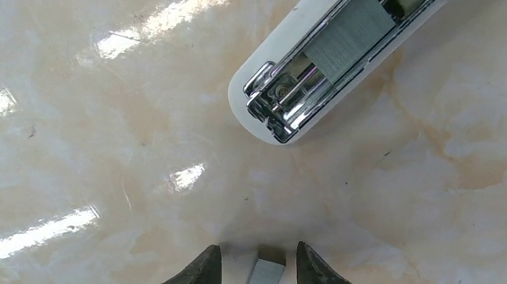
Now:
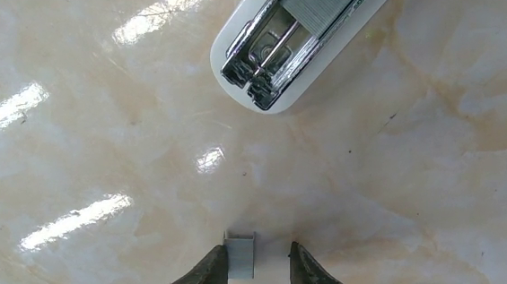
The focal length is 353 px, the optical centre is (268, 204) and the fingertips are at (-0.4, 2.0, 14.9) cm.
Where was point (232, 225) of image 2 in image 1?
[230, 247]
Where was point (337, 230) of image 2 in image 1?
[329, 256]
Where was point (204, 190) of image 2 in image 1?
[205, 212]
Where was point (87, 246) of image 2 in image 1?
[79, 262]
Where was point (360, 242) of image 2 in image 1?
[350, 267]
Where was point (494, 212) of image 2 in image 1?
[472, 245]
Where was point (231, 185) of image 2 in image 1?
[232, 208]
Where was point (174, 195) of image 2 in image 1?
[176, 216]
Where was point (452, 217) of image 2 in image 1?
[434, 247]
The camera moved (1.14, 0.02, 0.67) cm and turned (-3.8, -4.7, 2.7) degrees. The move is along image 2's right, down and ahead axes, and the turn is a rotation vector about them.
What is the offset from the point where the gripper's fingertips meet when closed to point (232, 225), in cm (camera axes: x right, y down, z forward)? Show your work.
Same point in image 1: (230, 247)
Lens distortion: small
Corrected for the turn = (230, 247) rotated by (3.8, 4.7, -2.7) degrees = (261, 224)
Shift in x = 261 - 232 = 29 px
Pixels from centre = 261 - 268 = -7 px
Depth = (focal length * move right - pixels from centre * move ahead) / shift = (353 * 1.14 - (-7) * 0.67) / 29 = (402.42 - (-4.69)) / 29 = 407.11 / 29 = 14.0 cm
Right of the camera = (x - centre x) * depth / focal length = (232 - 268) * 14.0 / 353 = -1.4 cm
Down from the camera = (y - centre y) * depth / focal length = (225 - 204) * 14.0 / 353 = 0.8 cm
From the fingertips = (right, down, depth) - fingertips = (-1.4, 0.8, 14.0) - (-0.4, 2.0, 14.9) = (-1.0, -1.2, -0.9) cm
Between the fingers? maybe
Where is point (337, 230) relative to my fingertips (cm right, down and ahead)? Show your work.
Same point in image 1: (329, 256)
Lens distortion: small
Corrected for the turn = (329, 256) rotated by (3.8, 4.7, -2.7) degrees = (361, 229)
Shift in x = 361 - 337 = 24 px
Pixels from centre = 361 - 268 = 93 px
Depth = (focal length * move right - pixels from centre * move ahead) / shift = (353 * 1.14 - 93 * 0.67) / 24 = (402.42 - 62.31) / 24 = 340.11 / 24 = 14.2 cm
Right of the camera = (x - centre x) * depth / focal length = (337 - 268) * 14.2 / 353 = 2.8 cm
Down from the camera = (y - centre y) * depth / focal length = (230 - 204) * 14.2 / 353 = 1.0 cm
From the fingertips = (right, down, depth) - fingertips = (2.8, 1.0, 14.2) - (-0.4, 2.0, 14.9) = (3.2, -1.0, -0.7) cm
Between the fingers? maybe
